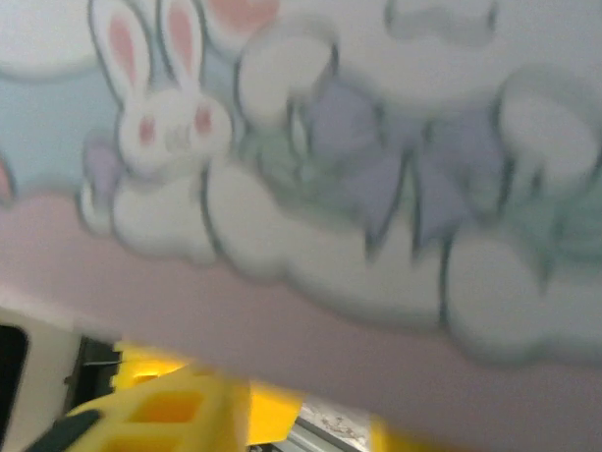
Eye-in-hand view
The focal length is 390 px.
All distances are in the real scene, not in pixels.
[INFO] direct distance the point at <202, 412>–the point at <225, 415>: 0.7 cm
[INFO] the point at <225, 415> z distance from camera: 7.1 cm
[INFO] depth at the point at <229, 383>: 7.4 cm
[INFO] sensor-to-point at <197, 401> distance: 7.0 cm
